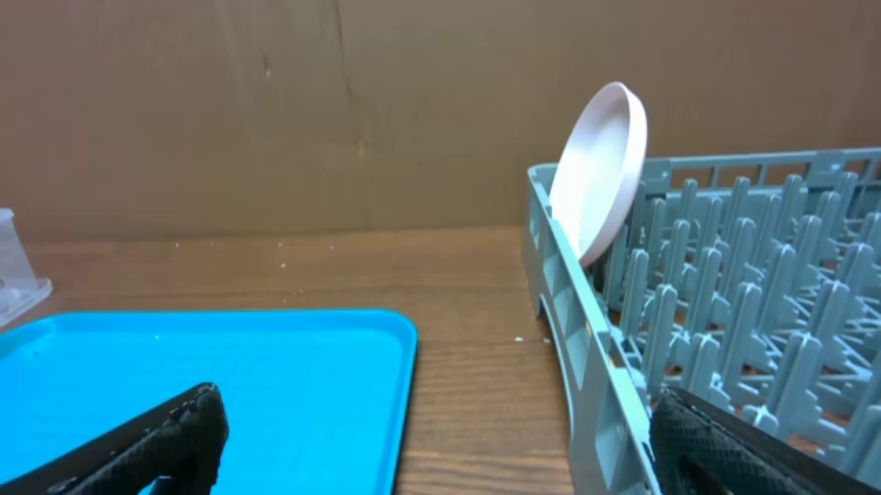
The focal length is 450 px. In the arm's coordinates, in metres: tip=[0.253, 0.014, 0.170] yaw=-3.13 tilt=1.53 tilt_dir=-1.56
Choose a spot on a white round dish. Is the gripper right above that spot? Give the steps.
White round dish: pixel (595, 184)
Going straight down, the gripper lands: below the image
Error right in the image ≈ 0.156 m
Error up in the image ≈ 0.371 m
Image right, in the arm's axes = (cos(yaw), sin(yaw)) = (cos(-3.13), sin(-3.13)) = (-1.000, -0.012)
Image up, in the arm's axes = (-sin(yaw), cos(yaw)) = (0.012, -1.000)
Move = error right × image right + error up × image up = 0.156 × (-1.000, -0.012) + 0.371 × (0.012, -1.000) = (-0.152, -0.373) m
New position = tip + move = (0.253, 0.014) + (-0.152, -0.373) = (0.101, -0.359) m
Length of the move = √((-0.152)² + (-0.373)²) = 0.403 m
Lined up (within 0.02 m)? 0.403 ≥ 0.02, so no
